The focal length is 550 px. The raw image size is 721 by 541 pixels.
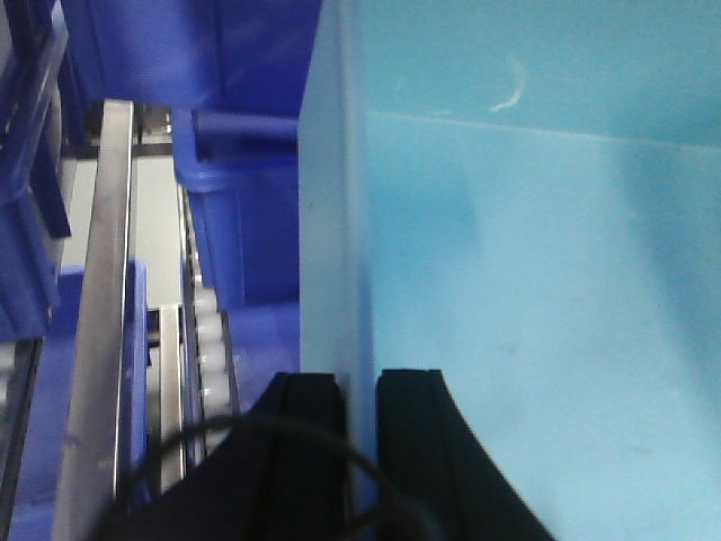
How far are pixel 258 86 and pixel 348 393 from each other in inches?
16.49

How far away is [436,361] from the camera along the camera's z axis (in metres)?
0.204

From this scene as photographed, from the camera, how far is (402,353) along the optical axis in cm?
21.1

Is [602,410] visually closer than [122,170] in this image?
Yes

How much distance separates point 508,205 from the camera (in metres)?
0.220

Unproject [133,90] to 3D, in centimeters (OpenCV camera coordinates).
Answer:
(-17.0, -12.3, 44.4)

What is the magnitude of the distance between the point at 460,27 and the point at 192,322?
40.6 cm

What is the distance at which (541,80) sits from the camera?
0.732ft

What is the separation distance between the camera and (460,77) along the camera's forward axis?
22.1 centimetres

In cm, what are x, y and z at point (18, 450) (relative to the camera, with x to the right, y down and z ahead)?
(-24.9, 15.5, 42.3)

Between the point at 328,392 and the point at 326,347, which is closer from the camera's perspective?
the point at 328,392

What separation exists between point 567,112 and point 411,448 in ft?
0.621

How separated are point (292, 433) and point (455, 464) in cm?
2.6

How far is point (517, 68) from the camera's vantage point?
222mm

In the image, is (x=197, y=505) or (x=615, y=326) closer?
(x=197, y=505)

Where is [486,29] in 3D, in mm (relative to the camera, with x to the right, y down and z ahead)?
(54, -84, 219)

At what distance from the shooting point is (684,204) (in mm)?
248

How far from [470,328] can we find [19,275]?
14.64 inches

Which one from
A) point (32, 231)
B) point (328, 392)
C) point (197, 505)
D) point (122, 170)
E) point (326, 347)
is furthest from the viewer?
point (122, 170)

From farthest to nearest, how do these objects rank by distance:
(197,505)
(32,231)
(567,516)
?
(32,231)
(567,516)
(197,505)

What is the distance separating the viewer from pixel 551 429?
0.199 m

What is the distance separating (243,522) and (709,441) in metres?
0.221

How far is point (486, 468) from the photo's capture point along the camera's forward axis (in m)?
0.079
